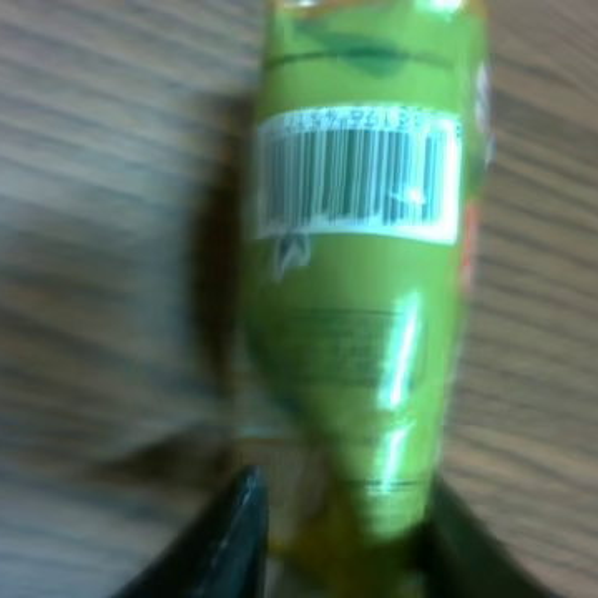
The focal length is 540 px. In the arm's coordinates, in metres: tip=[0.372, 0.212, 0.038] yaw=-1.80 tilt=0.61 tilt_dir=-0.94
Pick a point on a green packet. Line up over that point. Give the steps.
Green packet: at (372, 140)
Spot straight below the gripper: (331, 494)
Offset right in the picture ≈ 0.000 m
Offset up in the picture ≈ 0.058 m
Picture right, in the arm's axes = (cos(yaw), sin(yaw)) = (cos(-1.80), sin(-1.80)) = (-0.227, -0.974)
Picture up, in the arm's axes = (-sin(yaw), cos(yaw)) = (0.974, -0.227)
Move = offset right × picture right + offset up × picture up = 0.000 × (-0.227, -0.974) + 0.058 × (0.974, -0.227) = (0.056, -0.013) m
Target = tip + move = (0.372, 0.212) + (0.056, -0.013) = (0.428, 0.199) m
Length of the move = √(0.056² + (-0.013)²) = 0.057 m
Already lined up (within 0.02 m)? 0.057 ≥ 0.02, so no
